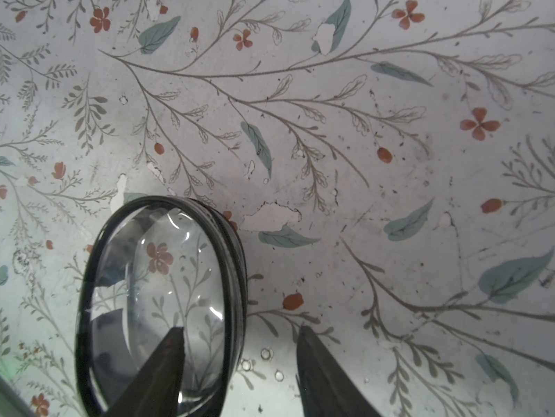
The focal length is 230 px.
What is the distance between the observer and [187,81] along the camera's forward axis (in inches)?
5.44

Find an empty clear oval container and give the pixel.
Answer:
(159, 288)

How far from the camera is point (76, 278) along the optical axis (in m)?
0.138

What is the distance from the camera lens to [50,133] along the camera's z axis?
147mm

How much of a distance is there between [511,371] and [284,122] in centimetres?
14.5

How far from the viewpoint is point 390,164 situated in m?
0.124

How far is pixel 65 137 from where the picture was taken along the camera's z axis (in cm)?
14.6

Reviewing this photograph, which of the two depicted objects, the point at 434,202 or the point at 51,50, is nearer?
the point at 434,202

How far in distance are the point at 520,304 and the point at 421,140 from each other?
7.7cm

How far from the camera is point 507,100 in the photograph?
0.398 feet

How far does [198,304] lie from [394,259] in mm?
105

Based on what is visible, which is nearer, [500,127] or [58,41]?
[500,127]

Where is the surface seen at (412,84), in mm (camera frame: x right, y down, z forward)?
(65, -58, 125)

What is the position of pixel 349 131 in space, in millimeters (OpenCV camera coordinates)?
(36, -38, 127)

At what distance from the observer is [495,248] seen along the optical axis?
118 mm

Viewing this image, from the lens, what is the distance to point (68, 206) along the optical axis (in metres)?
0.142

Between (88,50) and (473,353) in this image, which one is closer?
(473,353)
